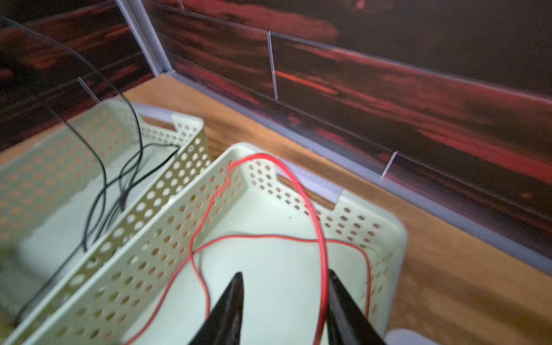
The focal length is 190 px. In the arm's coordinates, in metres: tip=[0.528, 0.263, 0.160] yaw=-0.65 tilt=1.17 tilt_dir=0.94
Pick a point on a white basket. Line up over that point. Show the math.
White basket: pixel (102, 315)
Spot straight below the gripper: (286, 314)
Error right in the image ~ -0.166 m
Error up in the image ~ -0.002 m
Image right, in the arm's axes = (cos(yaw), sin(yaw)) = (cos(-0.65), sin(-0.65)) = (0.796, -0.605)
Image up, in the arm's axes = (-sin(yaw), cos(yaw)) = (0.605, 0.796)
Move = error right * image right + error up * image up = -0.166 * (0.796, -0.605) + (-0.002) * (0.605, 0.796) = (-0.133, 0.099) m
Target = tip + move = (0.528, 0.263) + (-0.133, 0.099) = (0.395, 0.362) m
Distance to move = sqrt((-0.133)**2 + 0.099**2) = 0.166 m
Lined up already (within 0.02 m)? 0.166 >= 0.02, so no
